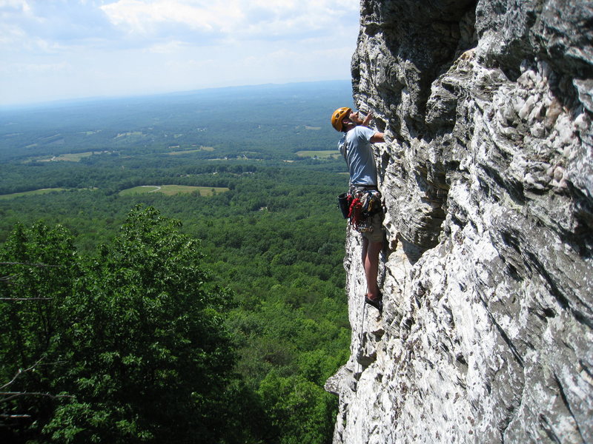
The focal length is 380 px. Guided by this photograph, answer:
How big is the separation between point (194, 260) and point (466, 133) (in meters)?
9.44

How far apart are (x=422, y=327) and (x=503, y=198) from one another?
190 cm

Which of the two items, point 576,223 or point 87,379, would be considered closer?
point 576,223

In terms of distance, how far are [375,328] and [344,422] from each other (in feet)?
9.41

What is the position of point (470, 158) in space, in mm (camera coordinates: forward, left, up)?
(3646, -1651, 602)

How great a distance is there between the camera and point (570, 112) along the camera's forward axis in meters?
2.32

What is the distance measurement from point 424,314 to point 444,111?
2.23 metres

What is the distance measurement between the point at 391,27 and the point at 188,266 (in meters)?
8.49

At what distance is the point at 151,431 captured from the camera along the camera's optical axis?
29.6 ft

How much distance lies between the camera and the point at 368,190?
5.67 metres

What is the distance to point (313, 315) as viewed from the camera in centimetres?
3250

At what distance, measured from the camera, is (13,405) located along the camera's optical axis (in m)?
8.88

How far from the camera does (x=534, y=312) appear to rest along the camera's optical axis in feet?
8.55

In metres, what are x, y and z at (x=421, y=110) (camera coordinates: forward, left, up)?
(4.62, -1.50, 1.34)

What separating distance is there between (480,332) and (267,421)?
42.5 ft

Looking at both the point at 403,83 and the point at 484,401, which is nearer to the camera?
the point at 484,401

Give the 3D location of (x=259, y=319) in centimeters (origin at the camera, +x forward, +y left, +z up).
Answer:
(2727, 261, -692)

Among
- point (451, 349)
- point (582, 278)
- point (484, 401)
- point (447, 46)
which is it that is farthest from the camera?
point (447, 46)

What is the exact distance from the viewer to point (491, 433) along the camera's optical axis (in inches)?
113

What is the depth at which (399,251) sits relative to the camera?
226 inches

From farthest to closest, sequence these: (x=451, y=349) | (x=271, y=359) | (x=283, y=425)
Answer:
1. (x=271, y=359)
2. (x=283, y=425)
3. (x=451, y=349)

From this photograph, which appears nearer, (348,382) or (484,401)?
(484,401)

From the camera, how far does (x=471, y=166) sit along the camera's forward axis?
3568 millimetres
